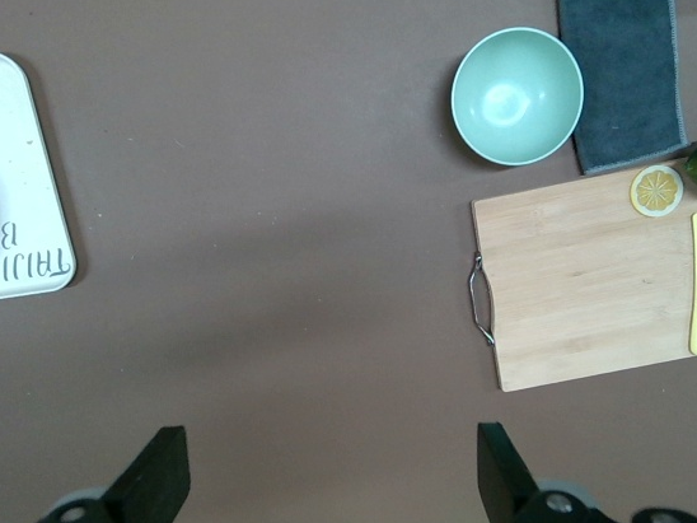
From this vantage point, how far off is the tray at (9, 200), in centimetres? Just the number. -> 57.0
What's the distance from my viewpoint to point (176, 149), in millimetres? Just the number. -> 554
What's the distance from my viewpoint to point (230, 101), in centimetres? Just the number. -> 54.1
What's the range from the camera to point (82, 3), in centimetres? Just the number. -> 52.6
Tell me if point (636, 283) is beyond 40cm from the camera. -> Yes
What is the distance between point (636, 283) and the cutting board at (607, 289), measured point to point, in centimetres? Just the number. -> 3.5
